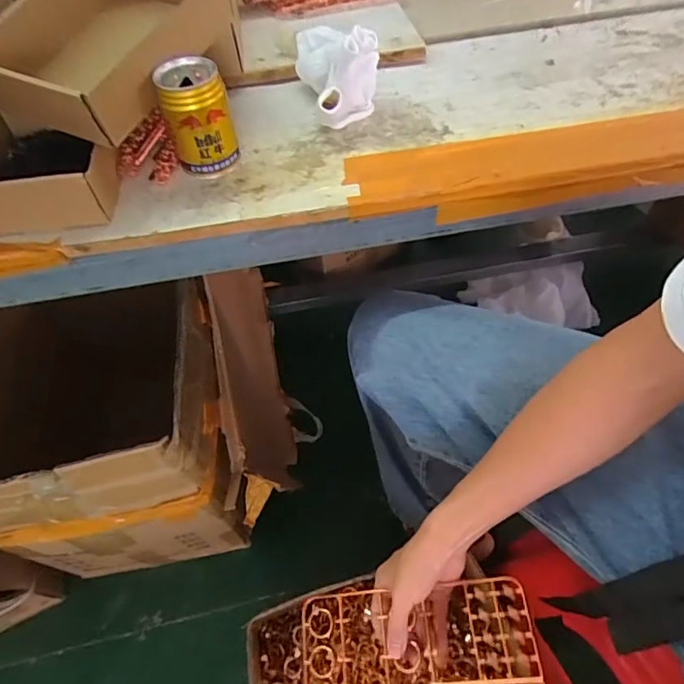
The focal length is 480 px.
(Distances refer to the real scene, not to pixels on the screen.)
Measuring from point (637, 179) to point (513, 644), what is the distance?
480 millimetres

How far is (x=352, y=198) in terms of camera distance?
46.6 centimetres

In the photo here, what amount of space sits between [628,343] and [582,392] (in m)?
0.05

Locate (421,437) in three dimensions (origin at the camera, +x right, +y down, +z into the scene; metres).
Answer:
(0.087, 0.105, 0.524)

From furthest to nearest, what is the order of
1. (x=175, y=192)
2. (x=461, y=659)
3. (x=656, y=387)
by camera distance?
(x=461, y=659) > (x=175, y=192) > (x=656, y=387)

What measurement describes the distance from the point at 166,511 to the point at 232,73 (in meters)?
0.59

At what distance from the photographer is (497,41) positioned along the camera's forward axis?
2.025 ft

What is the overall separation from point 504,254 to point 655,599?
85.7 centimetres

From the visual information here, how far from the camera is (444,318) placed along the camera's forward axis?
50.6 centimetres

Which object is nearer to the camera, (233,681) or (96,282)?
(96,282)

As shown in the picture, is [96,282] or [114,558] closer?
[96,282]

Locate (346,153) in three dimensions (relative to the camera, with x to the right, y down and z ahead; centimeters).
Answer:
(0.5, -20.0, 50.8)

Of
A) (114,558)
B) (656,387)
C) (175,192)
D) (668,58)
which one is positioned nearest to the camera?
(656,387)

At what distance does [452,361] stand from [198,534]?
1.850 feet

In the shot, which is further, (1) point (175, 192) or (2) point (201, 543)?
(2) point (201, 543)

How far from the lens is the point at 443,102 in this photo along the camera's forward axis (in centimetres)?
54.7

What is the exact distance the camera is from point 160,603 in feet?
2.88

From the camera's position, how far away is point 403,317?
0.52 meters

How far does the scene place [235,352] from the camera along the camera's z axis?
0.98m

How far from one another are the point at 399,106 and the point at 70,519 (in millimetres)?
670

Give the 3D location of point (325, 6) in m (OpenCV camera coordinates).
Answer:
(-0.023, -0.464, 0.662)

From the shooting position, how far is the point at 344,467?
3.368ft

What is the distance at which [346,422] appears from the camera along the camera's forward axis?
3.531 feet
